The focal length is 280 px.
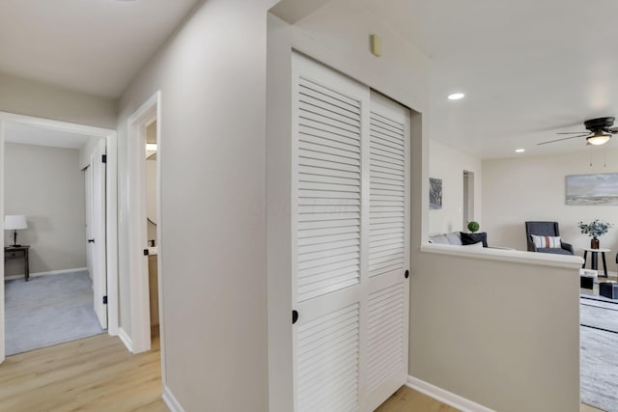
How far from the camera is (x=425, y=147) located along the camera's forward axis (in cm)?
213

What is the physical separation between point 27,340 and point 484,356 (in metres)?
3.99

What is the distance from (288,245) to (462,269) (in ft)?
4.35

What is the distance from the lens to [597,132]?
144 inches

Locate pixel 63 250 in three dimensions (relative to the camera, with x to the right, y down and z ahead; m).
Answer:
(-4.77, 0.86, 5.52)

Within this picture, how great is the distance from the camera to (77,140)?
4.87 meters

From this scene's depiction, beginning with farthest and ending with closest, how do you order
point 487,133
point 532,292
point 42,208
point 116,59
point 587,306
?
point 42,208 > point 487,133 > point 587,306 > point 116,59 > point 532,292

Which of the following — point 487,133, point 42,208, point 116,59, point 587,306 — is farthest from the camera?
point 42,208

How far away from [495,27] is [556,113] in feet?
8.04

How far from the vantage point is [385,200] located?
187 cm

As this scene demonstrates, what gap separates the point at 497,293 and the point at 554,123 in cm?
355

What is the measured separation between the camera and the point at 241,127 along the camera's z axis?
1.19 m

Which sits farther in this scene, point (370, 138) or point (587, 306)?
point (587, 306)

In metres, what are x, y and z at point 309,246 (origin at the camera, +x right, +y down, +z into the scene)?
(0.00, 0.19, 1.34)

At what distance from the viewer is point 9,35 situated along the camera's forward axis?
5.77ft

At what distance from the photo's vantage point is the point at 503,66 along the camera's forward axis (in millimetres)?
2287

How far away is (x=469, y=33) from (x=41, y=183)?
7.00 metres

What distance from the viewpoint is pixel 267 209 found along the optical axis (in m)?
1.06

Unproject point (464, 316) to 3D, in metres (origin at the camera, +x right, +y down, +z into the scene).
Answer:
(1.01, 0.72, 1.84)

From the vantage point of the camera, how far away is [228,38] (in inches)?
50.3

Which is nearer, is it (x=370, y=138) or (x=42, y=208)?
(x=370, y=138)

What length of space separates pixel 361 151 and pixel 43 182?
6.46 m

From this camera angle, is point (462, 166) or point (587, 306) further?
point (462, 166)
